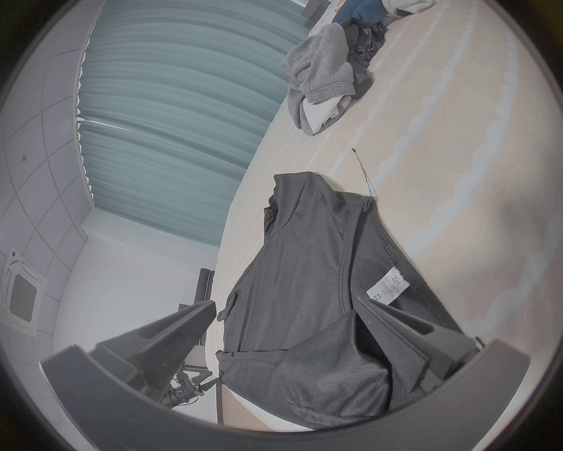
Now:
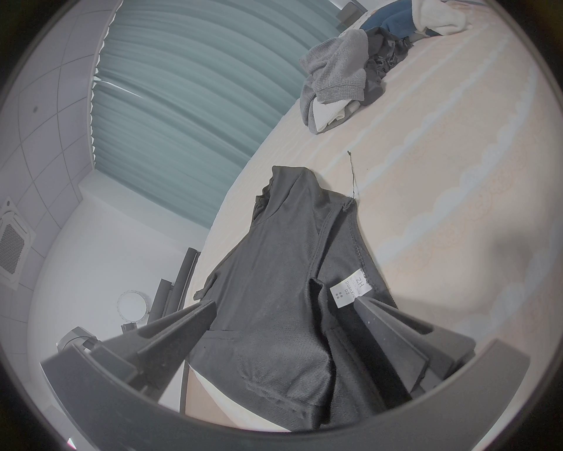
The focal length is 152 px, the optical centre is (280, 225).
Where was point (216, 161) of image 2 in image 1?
[213, 179]
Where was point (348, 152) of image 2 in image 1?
[353, 150]
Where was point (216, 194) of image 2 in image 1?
[218, 211]
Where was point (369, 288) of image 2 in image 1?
[407, 284]
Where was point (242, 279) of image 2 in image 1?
[267, 294]
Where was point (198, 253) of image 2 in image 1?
[211, 272]
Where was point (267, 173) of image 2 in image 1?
[269, 183]
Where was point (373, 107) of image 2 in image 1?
[366, 99]
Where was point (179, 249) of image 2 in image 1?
[192, 272]
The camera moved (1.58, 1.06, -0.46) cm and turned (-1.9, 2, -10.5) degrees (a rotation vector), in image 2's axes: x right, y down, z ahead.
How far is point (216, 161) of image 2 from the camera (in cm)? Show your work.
In image 1: (213, 179)
Lens distortion: too large to triangulate
Depth by eye ≈ 161.2 cm
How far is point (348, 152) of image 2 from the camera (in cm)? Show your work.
In image 1: (353, 150)
Lens distortion: too large to triangulate
Depth by eye ≈ 18.5 cm
